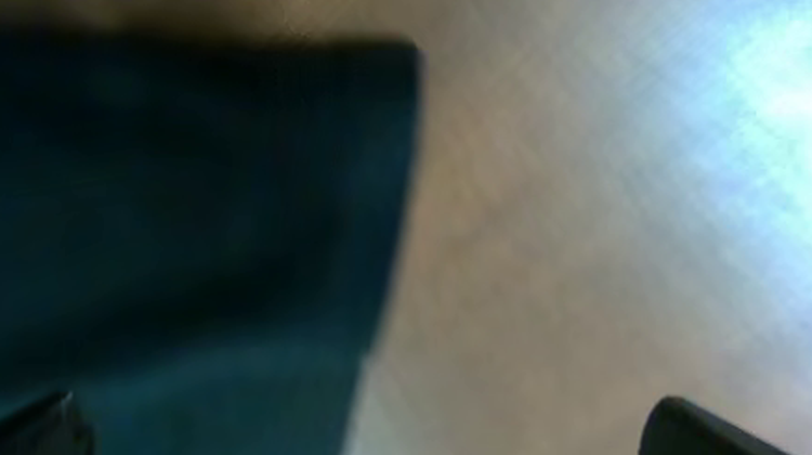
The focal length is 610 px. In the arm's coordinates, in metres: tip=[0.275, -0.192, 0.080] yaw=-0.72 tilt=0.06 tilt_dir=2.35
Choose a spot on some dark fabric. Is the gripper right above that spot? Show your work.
Dark fabric: at (86, 212)
Spot straight below the gripper: (383, 195)
Error right in the image ~ -0.092 m
Error up in the image ~ -0.007 m
Image right, in the arm's axes = (cos(yaw), sin(yaw)) = (cos(-0.72), sin(-0.72)) = (0.752, -0.659)
Image up, in the arm's axes = (-sin(yaw), cos(yaw)) = (0.659, 0.752)
Move = error right * image right + error up * image up = -0.092 * (0.752, -0.659) + (-0.007) * (0.659, 0.752) = (-0.074, 0.055) m
New position = tip + move = (0.275, -0.192) + (-0.074, 0.055) = (0.201, -0.137) m
Length of the move = sqrt((-0.074)**2 + 0.055**2) = 0.092 m
Lined up (within 0.02 m)? 0.092 >= 0.02, so no
